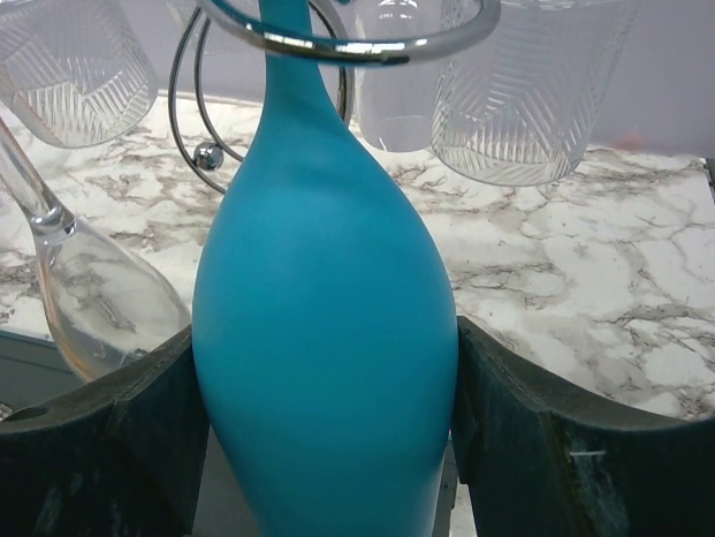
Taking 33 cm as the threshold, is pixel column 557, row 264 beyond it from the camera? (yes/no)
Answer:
Yes
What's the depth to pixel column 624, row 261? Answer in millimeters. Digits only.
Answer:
445
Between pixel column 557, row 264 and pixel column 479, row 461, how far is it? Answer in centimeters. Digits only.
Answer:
37.5
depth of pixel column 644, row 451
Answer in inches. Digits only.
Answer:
1.9
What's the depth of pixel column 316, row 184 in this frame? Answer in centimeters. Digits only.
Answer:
8.7
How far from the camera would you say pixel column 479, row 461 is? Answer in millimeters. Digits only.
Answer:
113
